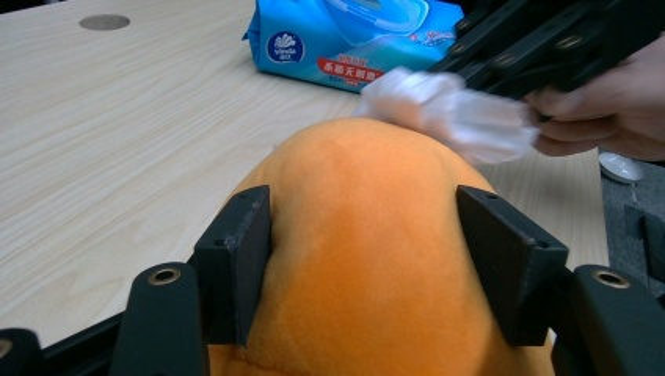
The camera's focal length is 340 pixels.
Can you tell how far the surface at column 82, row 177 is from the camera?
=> Maybe 21.3cm.
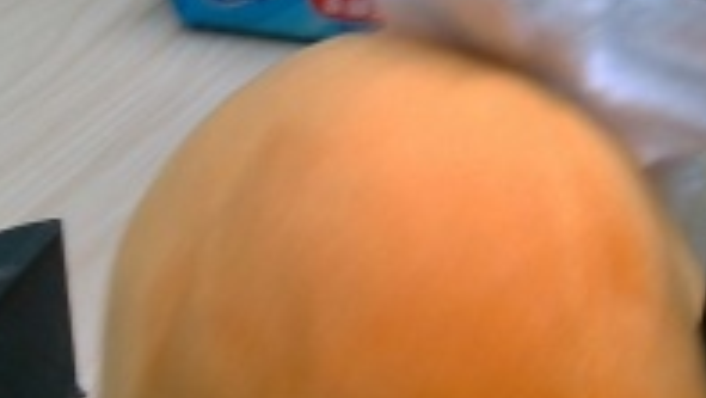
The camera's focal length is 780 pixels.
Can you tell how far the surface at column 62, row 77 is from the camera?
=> Maybe 31.9cm.
